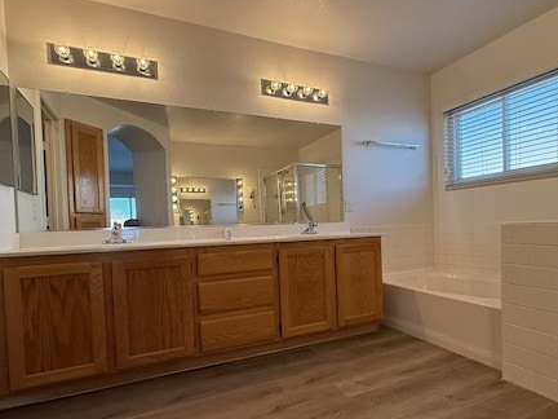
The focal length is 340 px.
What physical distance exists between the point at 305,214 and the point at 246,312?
3.65 feet

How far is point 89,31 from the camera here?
2.49 m

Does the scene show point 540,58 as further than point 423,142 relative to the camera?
No

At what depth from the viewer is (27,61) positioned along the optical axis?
2.36 m

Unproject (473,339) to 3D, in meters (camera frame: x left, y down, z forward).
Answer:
(-1.26, 0.84, 2.03)

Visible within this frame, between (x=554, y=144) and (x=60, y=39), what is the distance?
358 centimetres

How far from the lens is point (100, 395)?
192cm

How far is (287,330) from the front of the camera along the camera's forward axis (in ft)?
7.49

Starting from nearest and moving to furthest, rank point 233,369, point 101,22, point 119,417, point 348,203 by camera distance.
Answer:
point 119,417 < point 233,369 < point 101,22 < point 348,203

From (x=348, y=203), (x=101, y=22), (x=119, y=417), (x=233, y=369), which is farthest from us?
(x=348, y=203)

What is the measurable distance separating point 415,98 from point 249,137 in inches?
72.5

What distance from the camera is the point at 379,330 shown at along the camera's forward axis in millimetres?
2700

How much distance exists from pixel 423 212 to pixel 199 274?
7.98ft

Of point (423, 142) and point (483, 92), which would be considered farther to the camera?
point (423, 142)

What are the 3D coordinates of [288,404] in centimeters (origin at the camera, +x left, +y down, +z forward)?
(-5, 98, 163)

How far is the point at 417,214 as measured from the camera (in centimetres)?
342

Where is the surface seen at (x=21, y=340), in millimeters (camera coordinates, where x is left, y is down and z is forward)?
(1259, 656, 1757)

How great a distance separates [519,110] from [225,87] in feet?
8.00

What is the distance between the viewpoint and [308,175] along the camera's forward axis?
120 inches

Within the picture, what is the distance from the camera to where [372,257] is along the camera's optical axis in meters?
2.61

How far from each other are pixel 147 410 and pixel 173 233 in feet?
3.95

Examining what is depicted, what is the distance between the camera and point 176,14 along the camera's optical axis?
2634 mm

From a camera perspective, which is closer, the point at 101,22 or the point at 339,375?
the point at 339,375
